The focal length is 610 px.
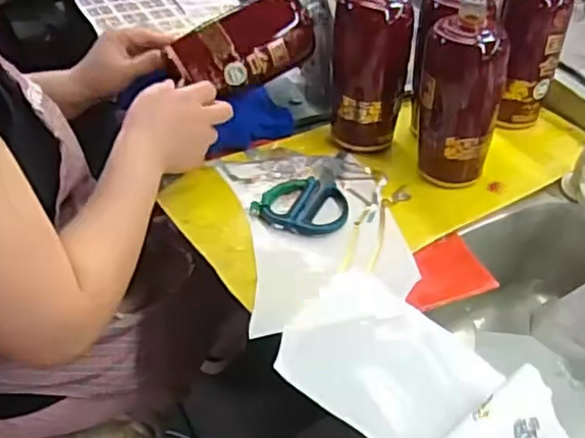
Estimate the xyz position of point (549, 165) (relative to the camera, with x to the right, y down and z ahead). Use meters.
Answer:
(0.309, -0.064, 0.711)

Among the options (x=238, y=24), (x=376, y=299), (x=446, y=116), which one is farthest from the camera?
(x=238, y=24)

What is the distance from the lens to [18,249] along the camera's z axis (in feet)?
1.56

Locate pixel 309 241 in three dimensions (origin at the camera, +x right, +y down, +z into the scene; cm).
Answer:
(1.9, 2.5, 62.2)

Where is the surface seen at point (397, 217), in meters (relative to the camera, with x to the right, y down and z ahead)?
(0.114, 0.000, 0.649)

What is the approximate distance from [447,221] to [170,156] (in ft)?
0.95

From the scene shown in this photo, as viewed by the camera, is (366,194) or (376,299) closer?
(376,299)

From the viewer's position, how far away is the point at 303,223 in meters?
0.64

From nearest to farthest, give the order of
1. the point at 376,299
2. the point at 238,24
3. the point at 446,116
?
the point at 376,299 → the point at 446,116 → the point at 238,24

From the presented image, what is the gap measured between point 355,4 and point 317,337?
0.35 meters

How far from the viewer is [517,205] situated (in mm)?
674

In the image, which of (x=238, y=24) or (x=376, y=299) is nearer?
(x=376, y=299)

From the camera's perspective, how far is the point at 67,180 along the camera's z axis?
1.960ft

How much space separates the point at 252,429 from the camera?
48.18 inches

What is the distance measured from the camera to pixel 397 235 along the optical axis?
62.2 cm

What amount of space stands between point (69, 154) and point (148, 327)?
8.83 inches

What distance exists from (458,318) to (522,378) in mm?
281

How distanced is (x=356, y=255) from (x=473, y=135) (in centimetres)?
18.5

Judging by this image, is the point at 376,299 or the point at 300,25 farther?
the point at 300,25

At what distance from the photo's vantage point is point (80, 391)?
2.197ft

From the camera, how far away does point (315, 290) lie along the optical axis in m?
0.58

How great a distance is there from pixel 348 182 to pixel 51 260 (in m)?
0.32

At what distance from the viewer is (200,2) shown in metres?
1.05
